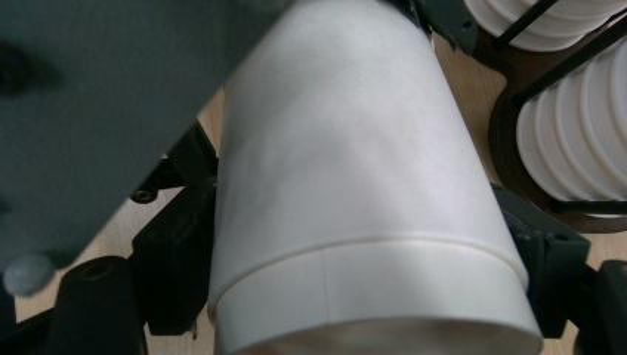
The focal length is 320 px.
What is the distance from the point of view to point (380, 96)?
64 millimetres

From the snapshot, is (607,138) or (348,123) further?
(607,138)

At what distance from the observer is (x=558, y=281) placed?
6.5cm

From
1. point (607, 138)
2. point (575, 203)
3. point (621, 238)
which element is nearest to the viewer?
point (607, 138)

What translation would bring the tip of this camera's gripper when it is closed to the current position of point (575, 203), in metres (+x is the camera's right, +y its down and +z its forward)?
(0.128, 0.007, 0.054)

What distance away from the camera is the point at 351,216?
0.168 ft

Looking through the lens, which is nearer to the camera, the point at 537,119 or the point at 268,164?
the point at 268,164

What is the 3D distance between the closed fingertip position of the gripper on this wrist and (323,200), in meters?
0.059

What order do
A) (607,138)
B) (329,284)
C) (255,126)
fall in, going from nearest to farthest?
(329,284) < (255,126) < (607,138)

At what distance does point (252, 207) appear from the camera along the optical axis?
0.198ft

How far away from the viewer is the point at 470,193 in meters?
0.061

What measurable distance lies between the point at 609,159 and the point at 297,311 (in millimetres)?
159

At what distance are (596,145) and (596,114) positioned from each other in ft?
0.044

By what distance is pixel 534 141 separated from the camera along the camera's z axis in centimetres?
17.2

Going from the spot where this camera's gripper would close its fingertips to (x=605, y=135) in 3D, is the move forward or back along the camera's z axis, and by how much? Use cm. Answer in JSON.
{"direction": "forward", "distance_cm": 2.2}

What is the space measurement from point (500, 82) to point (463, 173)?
0.179m

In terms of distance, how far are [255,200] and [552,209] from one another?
0.186 m

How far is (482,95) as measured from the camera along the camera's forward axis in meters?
0.203

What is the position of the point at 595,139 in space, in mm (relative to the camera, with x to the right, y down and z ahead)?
(123, -16, 139)

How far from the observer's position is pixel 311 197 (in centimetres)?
5.5

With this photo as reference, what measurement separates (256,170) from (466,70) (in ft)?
0.630

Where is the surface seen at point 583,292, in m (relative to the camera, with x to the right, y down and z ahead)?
(0.053, 0.022, 0.062)

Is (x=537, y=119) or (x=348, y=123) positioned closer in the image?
(x=348, y=123)

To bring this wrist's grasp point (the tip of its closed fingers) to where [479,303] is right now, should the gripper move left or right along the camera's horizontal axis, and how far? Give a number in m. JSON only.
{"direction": "right", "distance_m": 0.016}

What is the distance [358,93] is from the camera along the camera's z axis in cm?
6.4

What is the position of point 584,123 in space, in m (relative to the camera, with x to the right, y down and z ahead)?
(0.120, -0.024, 0.141)

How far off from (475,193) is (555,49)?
19.2 centimetres
